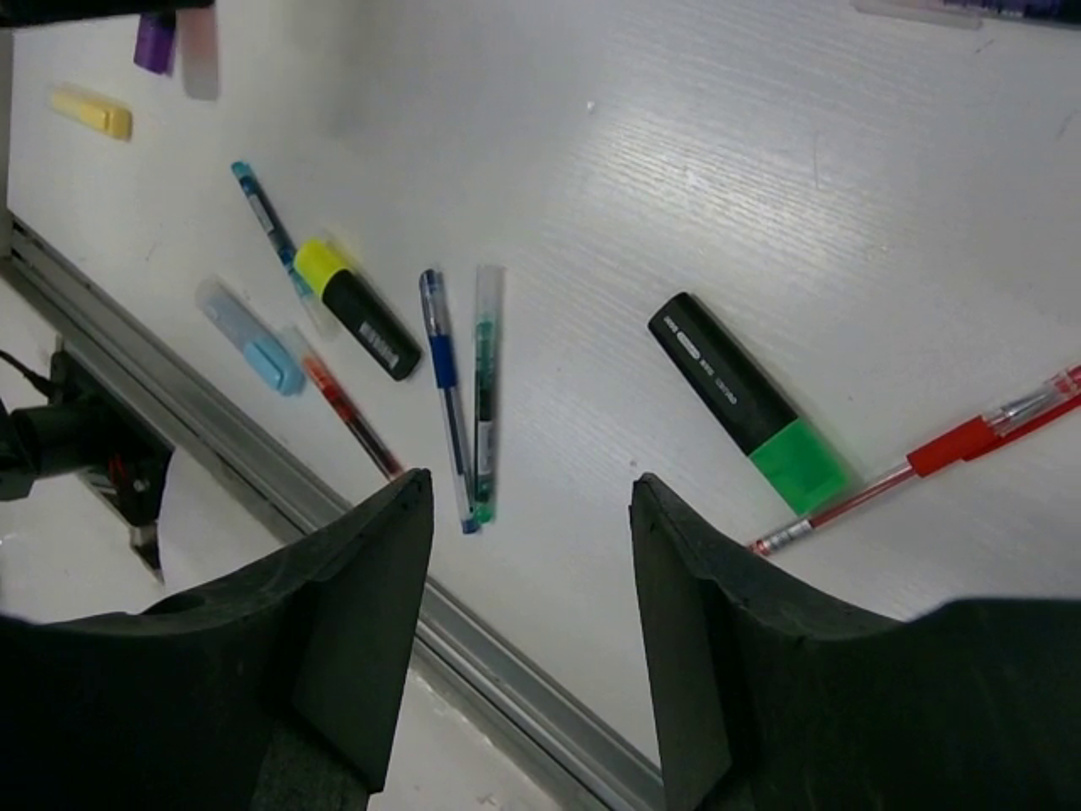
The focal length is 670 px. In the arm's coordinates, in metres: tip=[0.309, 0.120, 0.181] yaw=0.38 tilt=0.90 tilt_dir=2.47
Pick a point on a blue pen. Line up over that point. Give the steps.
Blue pen: at (433, 296)
Where the gripper would land: (735, 408)
Error right in the image ~ -0.175 m
Error up in the image ~ 0.048 m
Image right, in the arm's axes = (cos(yaw), sin(yaw)) = (cos(0.38), sin(0.38)) = (0.929, 0.371)
Image up, in the arm's axes = (-sin(yaw), cos(yaw)) = (-0.371, 0.929)
Move = error right * image right + error up * image up = -0.175 * (0.929, 0.371) + 0.048 * (-0.371, 0.929) = (-0.180, -0.020) m
New position = tip + move = (0.309, 0.120) + (-0.180, -0.020) = (0.129, 0.100) m
Length of the move = sqrt((-0.180)**2 + (-0.020)**2) = 0.181 m
Lined up to begin with (within 0.02 m)? 0.181 >= 0.02, so no
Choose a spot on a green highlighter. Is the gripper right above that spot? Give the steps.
Green highlighter: at (786, 448)
Where the gripper would land: (735, 408)
Error right in the image ~ 0.021 m
Error up in the image ~ -0.015 m
Image right, in the arm's axes = (cos(yaw), sin(yaw)) = (cos(0.38), sin(0.38)) = (0.929, 0.371)
Image up, in the arm's axes = (-sin(yaw), cos(yaw)) = (-0.371, 0.929)
Move = error right * image right + error up * image up = 0.021 * (0.929, 0.371) + (-0.015) * (-0.371, 0.929) = (0.025, -0.006) m
New position = tip + move = (0.309, 0.120) + (0.025, -0.006) = (0.334, 0.114) m
Length of the move = sqrt(0.025**2 + (-0.006)**2) = 0.026 m
Lined up (within 0.02 m)? 0.026 >= 0.02, so no
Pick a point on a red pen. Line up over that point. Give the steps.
Red pen: at (988, 431)
Where the gripper would land: (735, 408)
Error right in the image ~ 0.090 m
Error up in the image ~ -0.002 m
Image right, in the arm's axes = (cos(yaw), sin(yaw)) = (cos(0.38), sin(0.38)) = (0.929, 0.371)
Image up, in the arm's axes = (-sin(yaw), cos(yaw)) = (-0.371, 0.929)
Move = error right * image right + error up * image up = 0.090 * (0.929, 0.371) + (-0.002) * (-0.371, 0.929) = (0.084, 0.032) m
New position = tip + move = (0.309, 0.120) + (0.084, 0.032) = (0.393, 0.152) m
Length of the move = sqrt(0.084**2 + 0.032**2) = 0.090 m
Lined up to begin with (within 0.02 m)? 0.090 >= 0.02, so no
